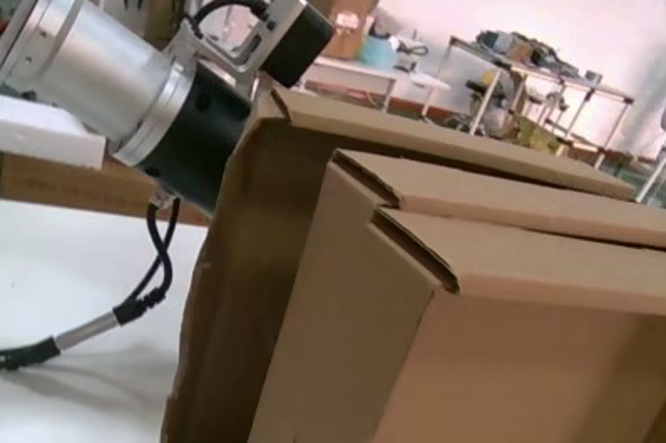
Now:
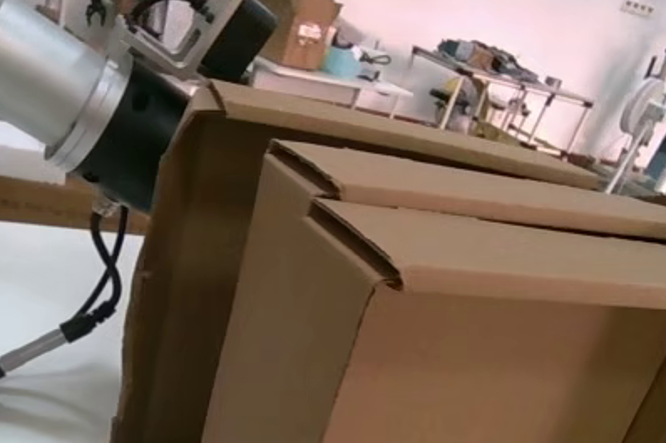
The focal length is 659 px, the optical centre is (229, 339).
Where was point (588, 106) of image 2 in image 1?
[628, 102]
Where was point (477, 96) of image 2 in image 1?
[514, 89]
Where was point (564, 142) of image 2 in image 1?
[602, 139]
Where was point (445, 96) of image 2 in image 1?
[482, 88]
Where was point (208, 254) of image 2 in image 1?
[262, 249]
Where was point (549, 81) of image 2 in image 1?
[589, 75]
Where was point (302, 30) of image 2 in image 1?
[339, 20]
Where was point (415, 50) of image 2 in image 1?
[453, 41]
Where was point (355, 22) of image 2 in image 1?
[393, 12]
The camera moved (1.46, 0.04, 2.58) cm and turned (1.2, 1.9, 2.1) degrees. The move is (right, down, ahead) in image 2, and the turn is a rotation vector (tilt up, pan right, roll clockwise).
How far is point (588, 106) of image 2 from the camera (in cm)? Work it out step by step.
In image 1: (628, 102)
Lens distortion: small
Corrected for the turn = (628, 102) rotated by (-1.2, -1.9, -2.1) degrees = (588, 108)
Parallax in y = 108 - 106 = 2 px, too small to triangulate
Depth ≈ 457.0 cm
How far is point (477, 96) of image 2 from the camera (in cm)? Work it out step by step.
In image 1: (514, 89)
Lens distortion: small
Corrected for the turn = (514, 89) rotated by (-1.2, -1.9, -2.1) degrees = (477, 98)
Parallax in y = 98 - 96 = 2 px, too small to triangulate
Depth ≈ 425.9 cm
